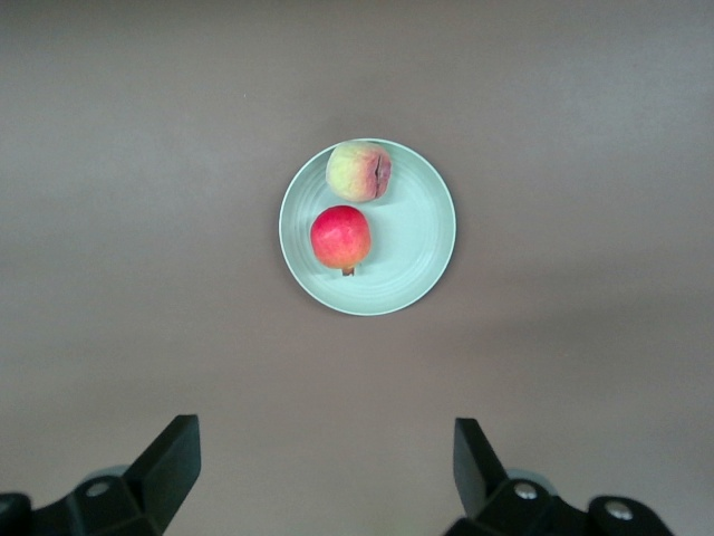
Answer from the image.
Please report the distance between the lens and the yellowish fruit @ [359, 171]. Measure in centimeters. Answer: The depth is 48.9 centimeters.
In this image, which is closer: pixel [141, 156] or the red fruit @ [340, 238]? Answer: The red fruit @ [340, 238] is nearer the lens.
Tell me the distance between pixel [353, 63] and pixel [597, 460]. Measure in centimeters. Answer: ~63.6 centimeters
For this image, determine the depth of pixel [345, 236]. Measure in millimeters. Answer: 497 millimeters.
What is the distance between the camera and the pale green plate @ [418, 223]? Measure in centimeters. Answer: The pale green plate @ [418, 223] sits about 56.9 centimeters away.
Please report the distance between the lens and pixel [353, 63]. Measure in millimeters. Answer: That's 546 millimeters.
